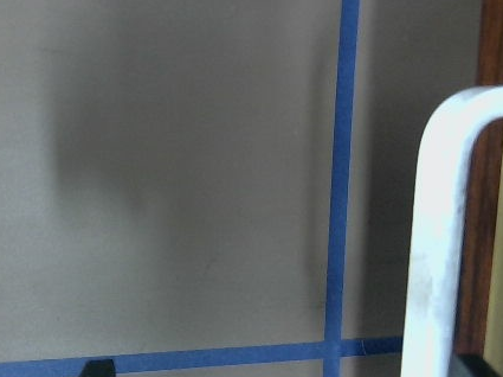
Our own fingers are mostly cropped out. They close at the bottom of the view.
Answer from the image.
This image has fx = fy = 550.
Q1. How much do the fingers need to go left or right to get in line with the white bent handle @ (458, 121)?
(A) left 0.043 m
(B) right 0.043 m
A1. B

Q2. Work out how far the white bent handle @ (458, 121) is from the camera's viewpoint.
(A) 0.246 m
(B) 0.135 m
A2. B

